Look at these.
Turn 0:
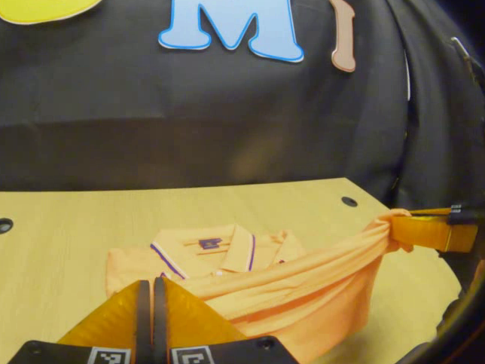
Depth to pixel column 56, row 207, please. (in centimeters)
39.2
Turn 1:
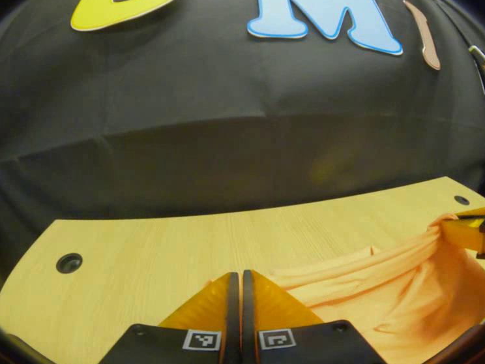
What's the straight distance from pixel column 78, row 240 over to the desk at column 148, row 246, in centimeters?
15.7
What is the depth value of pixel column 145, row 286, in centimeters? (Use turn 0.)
11.9
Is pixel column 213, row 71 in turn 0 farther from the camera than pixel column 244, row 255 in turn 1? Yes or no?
yes
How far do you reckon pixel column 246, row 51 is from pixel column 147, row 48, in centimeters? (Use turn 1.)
19.4
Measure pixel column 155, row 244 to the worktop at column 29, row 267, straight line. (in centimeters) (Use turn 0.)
21.8
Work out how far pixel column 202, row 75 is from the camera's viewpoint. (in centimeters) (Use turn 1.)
32.4
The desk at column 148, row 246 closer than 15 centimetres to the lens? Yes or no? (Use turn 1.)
no
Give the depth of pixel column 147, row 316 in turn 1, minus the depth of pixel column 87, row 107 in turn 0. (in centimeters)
-25.8
